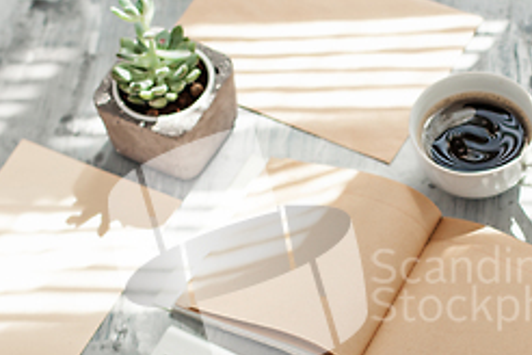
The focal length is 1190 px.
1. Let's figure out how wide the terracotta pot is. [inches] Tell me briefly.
Probably around 3.9 in.
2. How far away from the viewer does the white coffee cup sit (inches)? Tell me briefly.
34.8 in or so.
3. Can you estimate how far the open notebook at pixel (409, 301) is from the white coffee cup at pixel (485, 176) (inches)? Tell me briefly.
I'd say 4.3 in.
